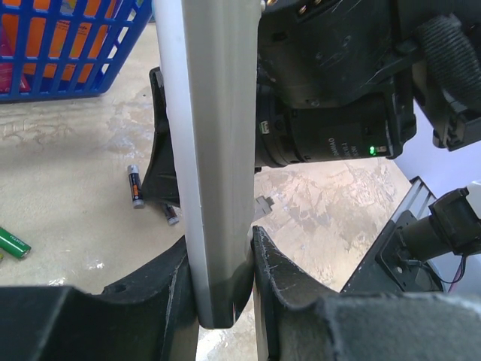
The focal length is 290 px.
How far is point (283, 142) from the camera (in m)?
0.168
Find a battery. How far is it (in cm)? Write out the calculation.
Position in the image: (132, 169)
Endpoints: (131, 164), (139, 208)
Apparent span = sqrt((139 - 131)^2 + (208 - 164)^2) = 45 px
Physical span: about 4.3 cm
Distance = focal length * physical span / apparent span = 290 * 4.3 / 45 = 27.7 cm
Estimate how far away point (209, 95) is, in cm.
6.5
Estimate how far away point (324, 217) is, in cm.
42.5
